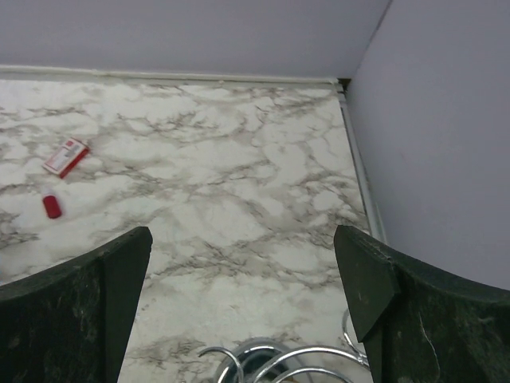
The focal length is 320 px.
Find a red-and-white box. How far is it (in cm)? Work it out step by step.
Position in the image: (72, 151)
Endpoints: (51, 172), (81, 142)
Span in the image = sqrt((81 - 51)**2 + (172 - 142)**2) = 42 px
True span ~ 6.9 cm
Distance from the camera = focal length * true span / span in the image = 320 * 6.9 / 42 = 52.6 cm
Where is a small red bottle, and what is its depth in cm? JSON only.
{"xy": [53, 211], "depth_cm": 49.6}
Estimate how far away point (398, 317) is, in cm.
8.6
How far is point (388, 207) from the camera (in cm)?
60.0
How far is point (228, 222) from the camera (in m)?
0.54
